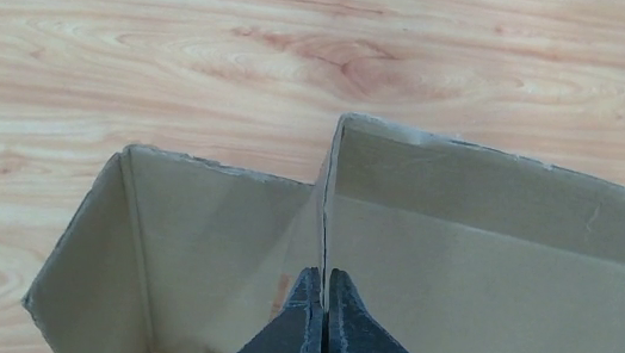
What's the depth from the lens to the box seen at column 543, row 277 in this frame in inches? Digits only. 7.1
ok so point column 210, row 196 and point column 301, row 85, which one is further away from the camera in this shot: point column 301, row 85
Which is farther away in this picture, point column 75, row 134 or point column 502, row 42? point column 502, row 42
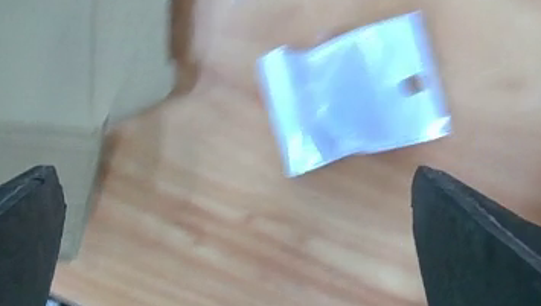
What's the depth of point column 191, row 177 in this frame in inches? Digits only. 11.5
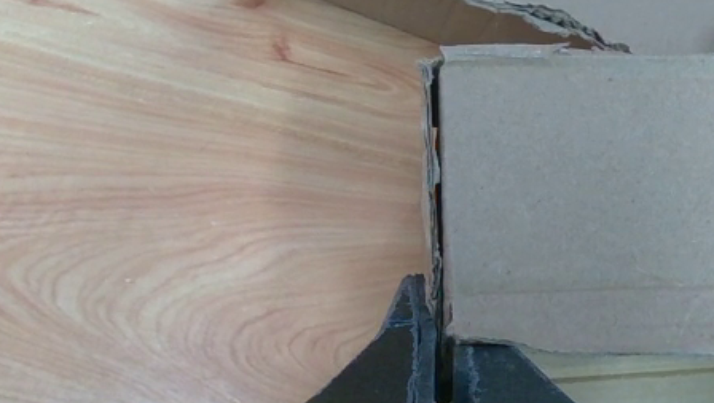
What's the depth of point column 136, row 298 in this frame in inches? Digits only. 8.2
